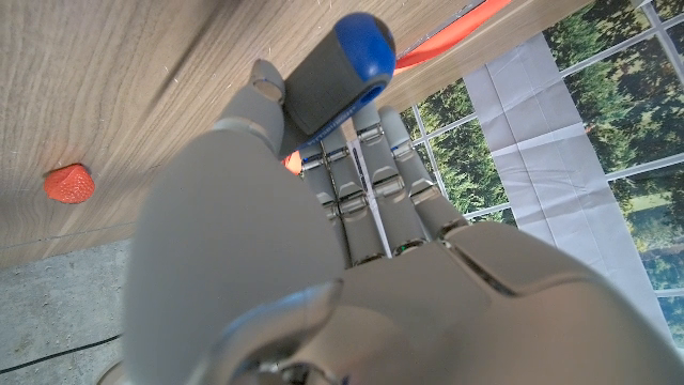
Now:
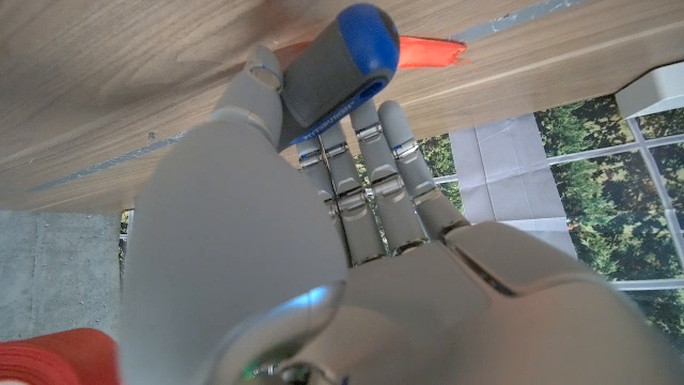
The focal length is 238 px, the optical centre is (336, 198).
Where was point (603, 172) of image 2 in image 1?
[618, 69]
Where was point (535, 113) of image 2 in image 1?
[544, 31]
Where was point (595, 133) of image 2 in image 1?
[608, 31]
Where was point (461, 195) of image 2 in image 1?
[482, 129]
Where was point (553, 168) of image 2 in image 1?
[566, 79]
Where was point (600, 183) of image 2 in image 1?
[615, 80]
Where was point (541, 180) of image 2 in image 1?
[555, 94]
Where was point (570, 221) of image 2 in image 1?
[587, 124]
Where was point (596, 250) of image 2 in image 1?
[615, 143]
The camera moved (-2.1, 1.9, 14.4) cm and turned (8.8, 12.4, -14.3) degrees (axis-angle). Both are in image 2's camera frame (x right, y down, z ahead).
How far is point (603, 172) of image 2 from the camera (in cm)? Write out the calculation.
In image 1: (618, 69)
Lens distortion: small, but non-square pixels can throw off triangulation
Depth ≈ 39.7 cm
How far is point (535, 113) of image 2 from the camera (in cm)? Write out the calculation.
In image 1: (544, 31)
Lens distortion: small, but non-square pixels can throw off triangulation
Depth ≈ 44.4 cm
